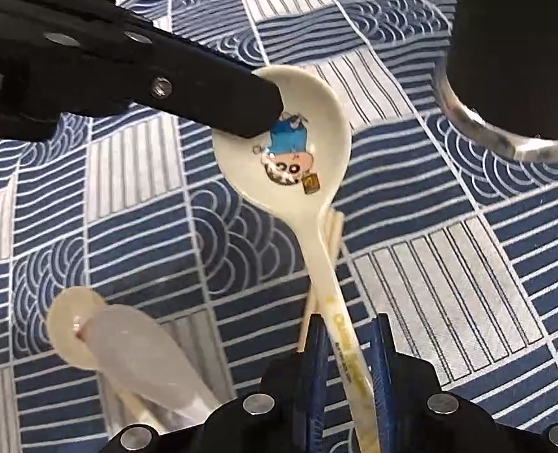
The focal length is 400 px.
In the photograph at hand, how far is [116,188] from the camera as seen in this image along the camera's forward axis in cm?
24.7

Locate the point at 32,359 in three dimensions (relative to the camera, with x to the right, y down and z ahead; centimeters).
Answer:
(-15.4, 7.9, 20.1)

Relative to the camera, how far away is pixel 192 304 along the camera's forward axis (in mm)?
198

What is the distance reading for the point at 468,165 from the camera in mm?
204

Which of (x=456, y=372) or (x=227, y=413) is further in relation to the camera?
(x=456, y=372)

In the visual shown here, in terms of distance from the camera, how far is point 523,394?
0.467 feet

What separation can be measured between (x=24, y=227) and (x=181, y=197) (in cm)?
13.4

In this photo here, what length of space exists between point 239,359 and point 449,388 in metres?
0.096

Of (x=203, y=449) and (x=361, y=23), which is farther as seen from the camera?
(x=361, y=23)

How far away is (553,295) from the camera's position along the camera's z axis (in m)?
0.159

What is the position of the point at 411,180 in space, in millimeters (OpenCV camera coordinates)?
(71, -25, 206)

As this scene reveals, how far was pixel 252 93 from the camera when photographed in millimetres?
108

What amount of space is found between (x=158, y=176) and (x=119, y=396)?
5.21 inches

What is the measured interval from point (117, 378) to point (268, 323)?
3.08 inches

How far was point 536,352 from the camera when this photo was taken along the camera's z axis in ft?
0.491

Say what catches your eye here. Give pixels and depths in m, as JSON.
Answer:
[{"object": "white spoon", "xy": [141, 349], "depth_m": 0.172}, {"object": "cream ceramic spoon", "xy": [300, 160], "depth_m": 0.120}]

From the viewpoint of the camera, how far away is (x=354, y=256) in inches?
7.57
